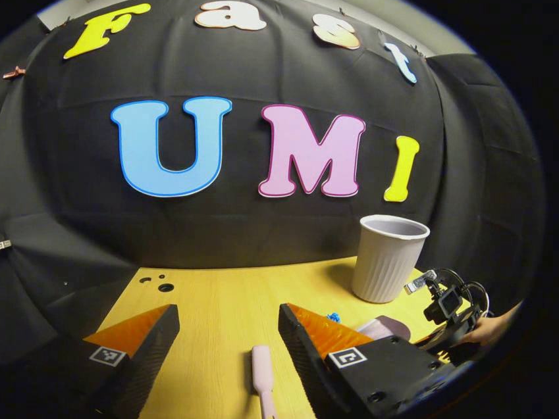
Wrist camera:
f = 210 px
I'd like to know the distance between pixel (390, 114) and the bin near (388, 258). Measure in centimetres. A rough figure will do. Digits only.
56
Determine the distance from pixel (157, 99) to pixel (241, 324). Measure in centimetres. A rough figure will do. Digits only.
66
Estimate the camera's range to the bin near (388, 258). Measure in centimetres. A rough figure will do. Digits only.
49
how far is pixel (270, 151) from pixel (126, 202) in real life
Measure in centimetres. A rough figure will do. Digits only.
42
